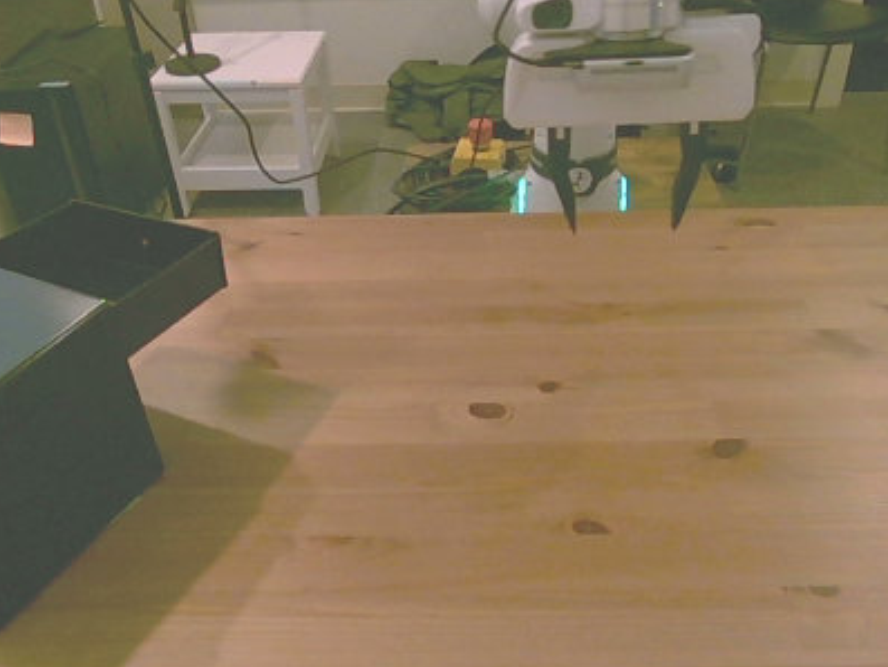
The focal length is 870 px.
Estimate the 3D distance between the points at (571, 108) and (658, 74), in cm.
7.2
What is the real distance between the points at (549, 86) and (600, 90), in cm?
4.1
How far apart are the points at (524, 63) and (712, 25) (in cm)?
14.4
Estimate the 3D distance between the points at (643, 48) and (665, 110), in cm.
5.8
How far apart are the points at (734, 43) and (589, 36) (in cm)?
11.0
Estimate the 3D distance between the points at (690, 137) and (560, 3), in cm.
15.6
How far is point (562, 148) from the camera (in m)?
0.723
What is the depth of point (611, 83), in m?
0.687
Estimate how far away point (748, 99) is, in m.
0.680
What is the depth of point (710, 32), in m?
0.661
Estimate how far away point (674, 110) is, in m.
0.691
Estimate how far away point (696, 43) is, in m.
0.666
